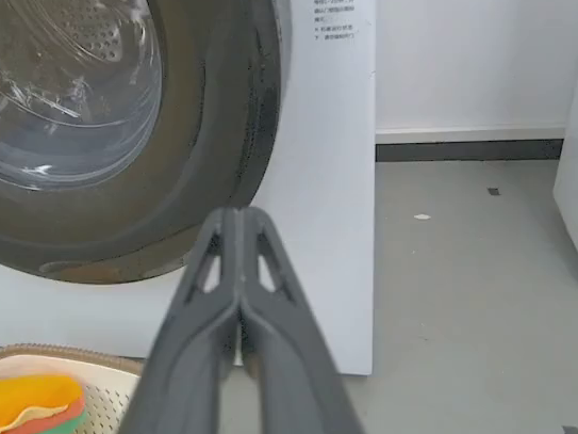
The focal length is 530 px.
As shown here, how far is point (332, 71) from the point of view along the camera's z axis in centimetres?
41.1

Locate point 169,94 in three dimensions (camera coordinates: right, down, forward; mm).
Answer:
(-90, -92, 381)

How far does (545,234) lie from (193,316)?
2.902 feet

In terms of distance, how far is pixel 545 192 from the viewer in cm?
94.4

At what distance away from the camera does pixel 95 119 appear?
1.688ft

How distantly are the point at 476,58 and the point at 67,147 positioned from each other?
0.687 m

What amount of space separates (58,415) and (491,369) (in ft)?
1.683

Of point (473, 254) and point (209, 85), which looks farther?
point (473, 254)

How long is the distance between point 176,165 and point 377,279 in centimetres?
47.6

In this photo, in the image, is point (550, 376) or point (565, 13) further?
point (565, 13)

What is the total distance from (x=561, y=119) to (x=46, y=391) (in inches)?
35.82

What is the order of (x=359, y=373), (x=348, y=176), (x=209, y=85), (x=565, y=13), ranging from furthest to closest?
1. (x=565, y=13)
2. (x=359, y=373)
3. (x=348, y=176)
4. (x=209, y=85)

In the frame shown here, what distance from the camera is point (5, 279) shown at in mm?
621

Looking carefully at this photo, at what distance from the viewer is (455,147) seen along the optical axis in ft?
3.321

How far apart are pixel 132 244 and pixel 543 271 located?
607 millimetres

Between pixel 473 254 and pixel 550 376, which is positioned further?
pixel 473 254

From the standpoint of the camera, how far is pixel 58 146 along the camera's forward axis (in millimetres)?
531

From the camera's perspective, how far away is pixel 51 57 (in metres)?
0.474

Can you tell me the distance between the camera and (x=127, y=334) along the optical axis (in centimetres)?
66.1

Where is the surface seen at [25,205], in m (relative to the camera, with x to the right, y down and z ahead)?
(-0.267, -0.012, 0.502)

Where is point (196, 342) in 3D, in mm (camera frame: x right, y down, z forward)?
(-14, 18, 77)

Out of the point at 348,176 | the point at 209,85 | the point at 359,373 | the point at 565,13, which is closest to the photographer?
the point at 209,85

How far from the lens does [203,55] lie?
34.6cm
